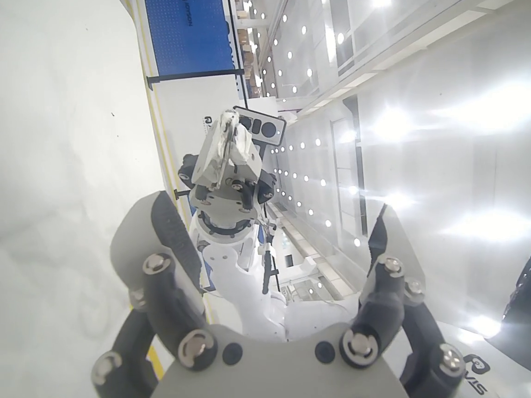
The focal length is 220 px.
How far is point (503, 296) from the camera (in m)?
3.400
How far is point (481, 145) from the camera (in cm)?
353.2
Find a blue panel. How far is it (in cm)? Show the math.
Pixel: (184, 12)
Endpoints: (148, 20), (222, 7)
Apparent span = √((222 − 148)² + (20 − 7)²) = 75 px
Physical span ≈ 88.7 cm
Distance from the camera = focal length × physical span ÷ apparent span = 220 × 88.7 ÷ 75 = 260.2 cm
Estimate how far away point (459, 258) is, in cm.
387.6
